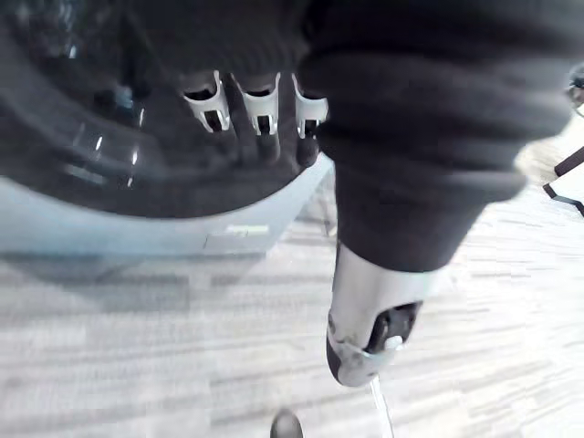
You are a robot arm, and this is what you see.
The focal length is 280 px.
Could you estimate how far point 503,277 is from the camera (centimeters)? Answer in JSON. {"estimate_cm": 114.7}
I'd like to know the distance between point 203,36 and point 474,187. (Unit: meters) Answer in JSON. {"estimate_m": 0.098}
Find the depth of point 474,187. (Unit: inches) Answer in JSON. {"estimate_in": 3.5}
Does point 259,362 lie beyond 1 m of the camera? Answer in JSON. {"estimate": false}
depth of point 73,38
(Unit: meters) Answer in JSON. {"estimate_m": 0.188}
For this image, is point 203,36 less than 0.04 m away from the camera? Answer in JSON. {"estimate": false}
